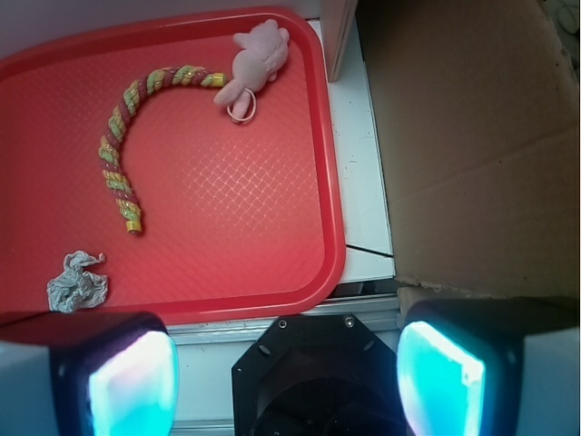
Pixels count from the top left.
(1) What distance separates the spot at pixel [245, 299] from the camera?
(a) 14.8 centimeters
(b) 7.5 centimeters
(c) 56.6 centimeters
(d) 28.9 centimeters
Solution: d
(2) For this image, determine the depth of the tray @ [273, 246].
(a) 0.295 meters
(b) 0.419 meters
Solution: a
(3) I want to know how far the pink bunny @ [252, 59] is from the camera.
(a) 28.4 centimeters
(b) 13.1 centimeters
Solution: a
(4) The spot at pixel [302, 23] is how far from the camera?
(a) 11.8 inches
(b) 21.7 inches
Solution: a
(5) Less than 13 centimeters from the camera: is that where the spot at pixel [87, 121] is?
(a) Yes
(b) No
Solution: b
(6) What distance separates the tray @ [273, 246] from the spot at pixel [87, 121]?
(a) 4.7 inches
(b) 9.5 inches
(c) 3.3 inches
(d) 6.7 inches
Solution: b
